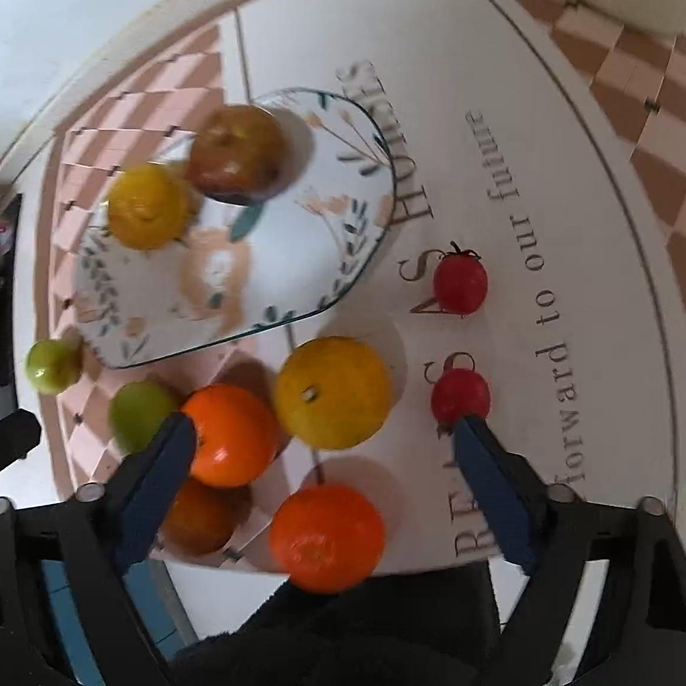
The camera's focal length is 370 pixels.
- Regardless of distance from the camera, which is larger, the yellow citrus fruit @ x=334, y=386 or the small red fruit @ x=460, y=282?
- The yellow citrus fruit
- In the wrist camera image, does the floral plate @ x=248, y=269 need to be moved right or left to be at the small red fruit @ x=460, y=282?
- Right
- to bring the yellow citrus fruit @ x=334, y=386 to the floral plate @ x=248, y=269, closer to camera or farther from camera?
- Farther
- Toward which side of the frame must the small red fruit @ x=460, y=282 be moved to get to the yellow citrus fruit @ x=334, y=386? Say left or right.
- Left
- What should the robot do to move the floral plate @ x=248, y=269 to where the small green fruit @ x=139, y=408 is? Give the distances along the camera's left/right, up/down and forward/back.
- Left: 2.8 inches, down: 3.5 inches, back: 0.8 inches
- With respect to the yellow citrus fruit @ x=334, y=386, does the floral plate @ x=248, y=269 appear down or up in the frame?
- Up
